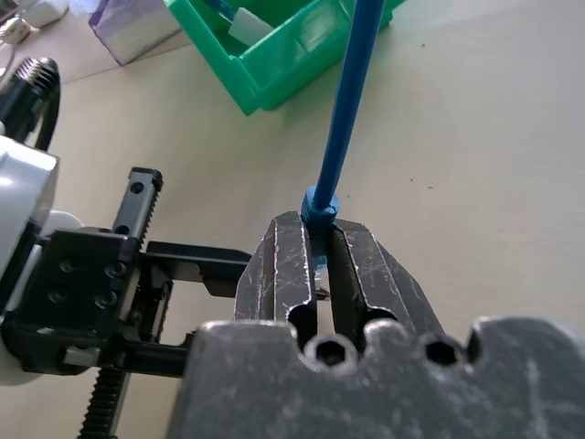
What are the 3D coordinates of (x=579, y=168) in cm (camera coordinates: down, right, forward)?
(-1.9, 11.1, 13.6)

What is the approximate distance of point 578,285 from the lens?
0.118 metres

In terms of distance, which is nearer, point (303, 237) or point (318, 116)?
point (303, 237)

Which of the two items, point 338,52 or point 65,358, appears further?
point 338,52

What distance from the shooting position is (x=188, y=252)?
14.6 centimetres

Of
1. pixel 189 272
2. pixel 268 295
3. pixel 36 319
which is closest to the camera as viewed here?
pixel 268 295

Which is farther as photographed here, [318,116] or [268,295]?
[318,116]

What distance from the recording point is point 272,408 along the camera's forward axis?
4.0cm

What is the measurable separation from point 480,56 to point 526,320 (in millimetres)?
174

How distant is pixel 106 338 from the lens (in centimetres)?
10.3

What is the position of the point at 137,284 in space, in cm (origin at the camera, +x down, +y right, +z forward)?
(2.4, -5.6, 13.2)

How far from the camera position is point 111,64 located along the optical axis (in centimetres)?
38.6

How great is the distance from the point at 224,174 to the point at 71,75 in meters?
0.322

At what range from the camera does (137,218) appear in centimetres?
13.6

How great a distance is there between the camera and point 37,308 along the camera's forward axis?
0.103m

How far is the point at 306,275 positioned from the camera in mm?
70

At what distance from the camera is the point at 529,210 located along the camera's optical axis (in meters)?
0.136

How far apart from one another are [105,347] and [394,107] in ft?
0.559

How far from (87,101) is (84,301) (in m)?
0.333

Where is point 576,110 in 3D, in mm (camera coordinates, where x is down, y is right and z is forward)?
(-45, 119, 147)

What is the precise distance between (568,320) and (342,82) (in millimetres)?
109

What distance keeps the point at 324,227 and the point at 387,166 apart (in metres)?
0.094

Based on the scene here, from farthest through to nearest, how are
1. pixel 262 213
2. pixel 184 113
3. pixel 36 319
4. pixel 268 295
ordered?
pixel 184 113 → pixel 262 213 → pixel 36 319 → pixel 268 295
